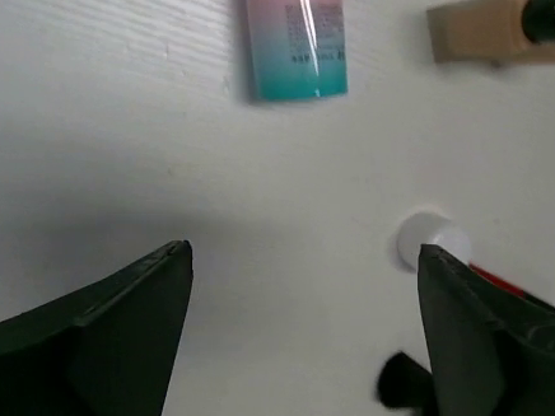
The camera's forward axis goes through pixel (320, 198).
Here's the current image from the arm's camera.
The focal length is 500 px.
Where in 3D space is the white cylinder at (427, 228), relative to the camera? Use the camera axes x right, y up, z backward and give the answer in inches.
2.5, -0.7, -11.9

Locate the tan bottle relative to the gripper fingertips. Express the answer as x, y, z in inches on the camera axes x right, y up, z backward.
3.3, 4.0, -3.9

